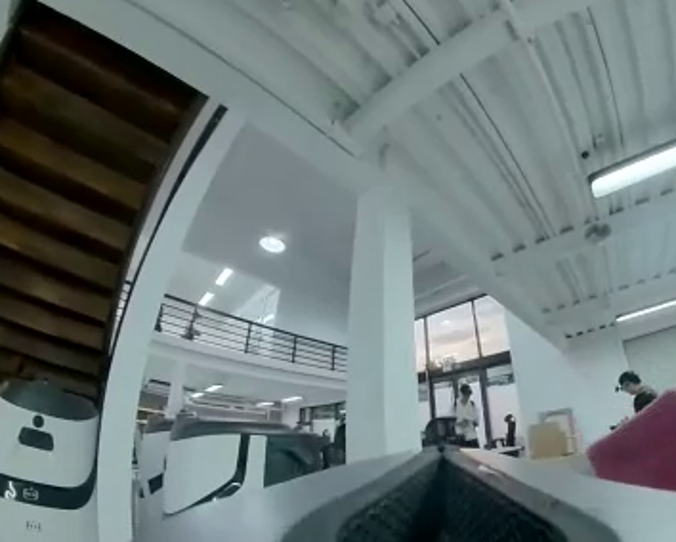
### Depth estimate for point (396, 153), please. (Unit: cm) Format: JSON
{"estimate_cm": 183.9}

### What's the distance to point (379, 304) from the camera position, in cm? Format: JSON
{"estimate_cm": 129.0}

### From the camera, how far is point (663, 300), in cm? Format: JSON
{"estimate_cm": 248.6}

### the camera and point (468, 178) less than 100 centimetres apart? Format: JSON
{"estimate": false}

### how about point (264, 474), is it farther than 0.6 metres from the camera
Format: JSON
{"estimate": true}

